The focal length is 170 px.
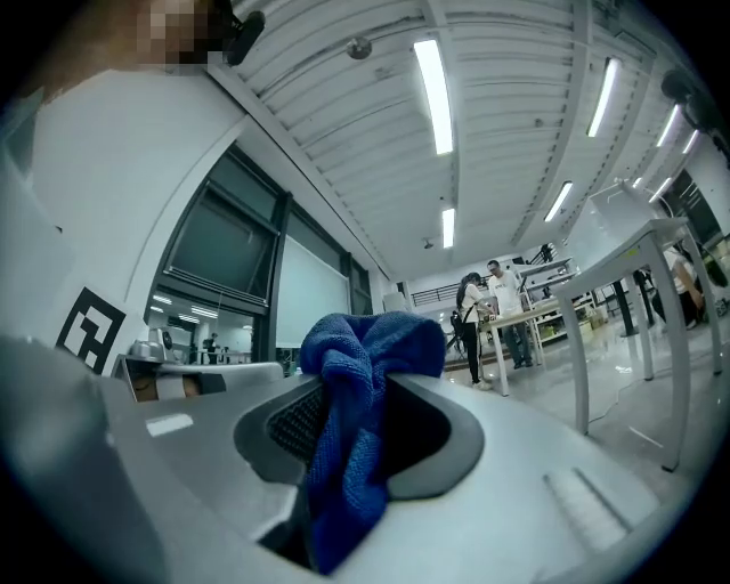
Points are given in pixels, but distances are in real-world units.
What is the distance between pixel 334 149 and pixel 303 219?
3.397 feet

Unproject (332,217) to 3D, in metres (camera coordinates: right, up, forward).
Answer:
(-0.451, 1.070, 2.502)

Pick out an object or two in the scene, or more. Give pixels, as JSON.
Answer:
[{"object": "blue cloth", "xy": [355, 428]}]

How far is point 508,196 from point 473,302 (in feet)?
7.663

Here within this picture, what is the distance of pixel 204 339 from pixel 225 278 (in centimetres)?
48.0

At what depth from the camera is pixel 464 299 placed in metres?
1.982

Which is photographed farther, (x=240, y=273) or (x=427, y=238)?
(x=427, y=238)

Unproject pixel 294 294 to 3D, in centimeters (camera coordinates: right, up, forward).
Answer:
(-74.7, -8.2, 184.2)

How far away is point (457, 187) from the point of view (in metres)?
2.152

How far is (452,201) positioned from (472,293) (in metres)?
1.691

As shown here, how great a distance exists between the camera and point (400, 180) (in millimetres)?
2220

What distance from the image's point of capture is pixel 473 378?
5.528 ft

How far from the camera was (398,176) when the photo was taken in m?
2.149

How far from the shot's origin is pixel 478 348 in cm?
174.7

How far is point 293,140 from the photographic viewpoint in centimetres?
154.0

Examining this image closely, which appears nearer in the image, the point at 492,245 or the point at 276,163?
the point at 276,163

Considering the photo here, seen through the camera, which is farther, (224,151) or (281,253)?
(281,253)

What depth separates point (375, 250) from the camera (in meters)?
3.795
